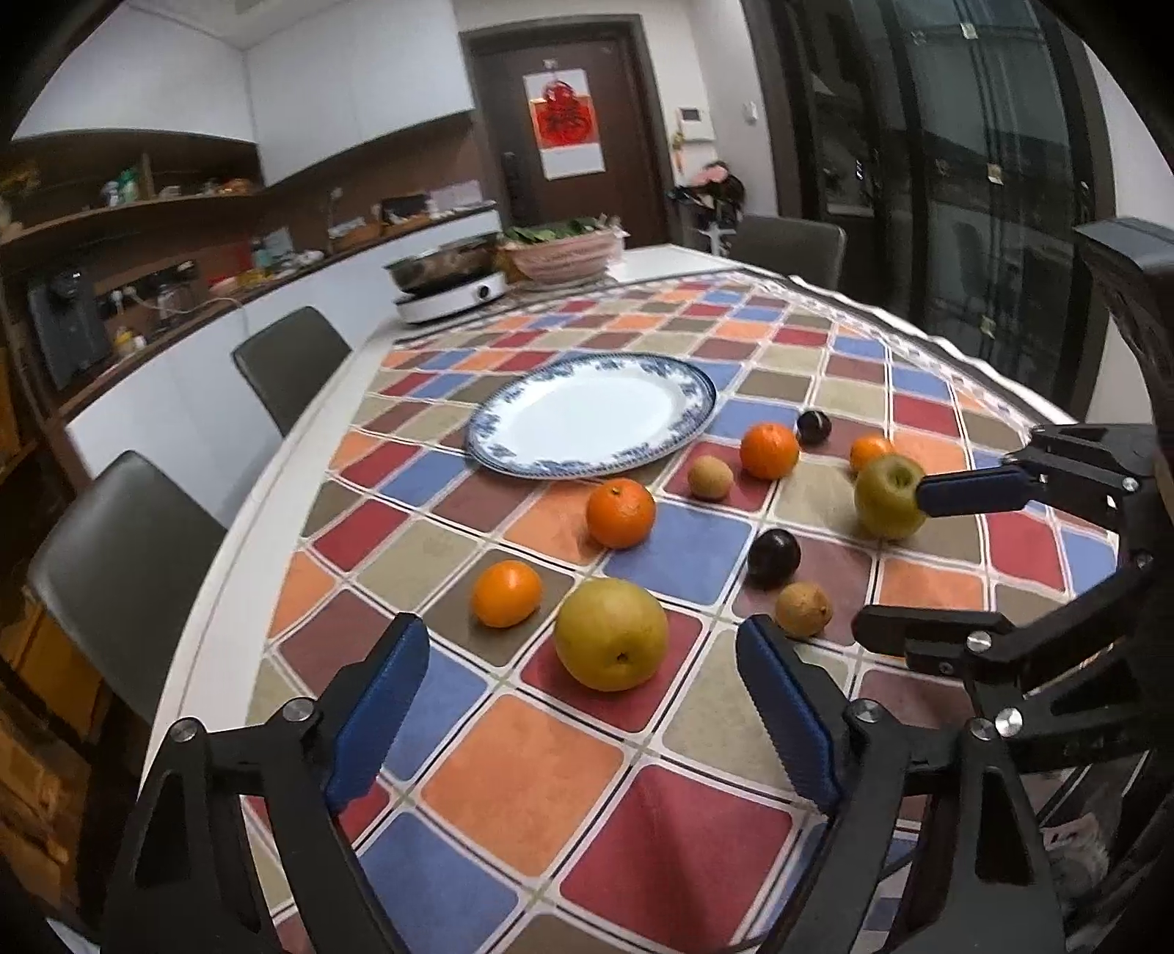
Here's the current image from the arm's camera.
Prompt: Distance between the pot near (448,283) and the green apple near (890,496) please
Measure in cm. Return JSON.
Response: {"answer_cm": 87.1}

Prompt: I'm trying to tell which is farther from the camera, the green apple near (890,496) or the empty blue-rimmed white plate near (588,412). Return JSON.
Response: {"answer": "empty blue-rimmed white plate"}

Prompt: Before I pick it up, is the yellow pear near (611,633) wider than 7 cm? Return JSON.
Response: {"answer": false}

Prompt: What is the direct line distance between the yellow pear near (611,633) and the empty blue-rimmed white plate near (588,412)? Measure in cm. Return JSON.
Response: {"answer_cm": 25.9}

